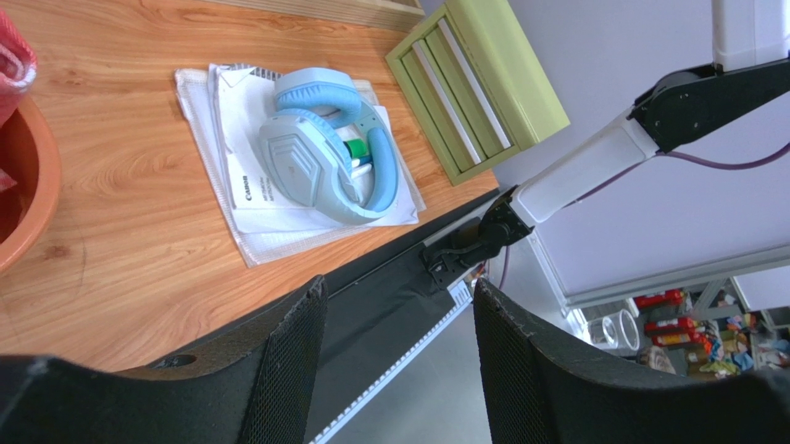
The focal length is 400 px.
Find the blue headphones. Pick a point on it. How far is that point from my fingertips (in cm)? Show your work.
Where the fingertips would meet: at (398, 277), depth ~ 14.9 cm
Blue headphones: at (303, 156), depth ~ 43.1 cm
Forward = object depth - fingertip depth = 43.1 - 14.9 = 28.2 cm
Right of the fingertips ~ -10.4 cm
Down from the fingertips ~ -9.4 cm
Total distance = sqrt(forward**2 + right**2 + down**2) = sqrt(28.2**2 + (-10.4)**2 + (-9.4)**2) = 31.5 cm
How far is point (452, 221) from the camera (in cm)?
73.5
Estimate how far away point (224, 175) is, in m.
0.45
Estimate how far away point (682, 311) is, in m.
3.73
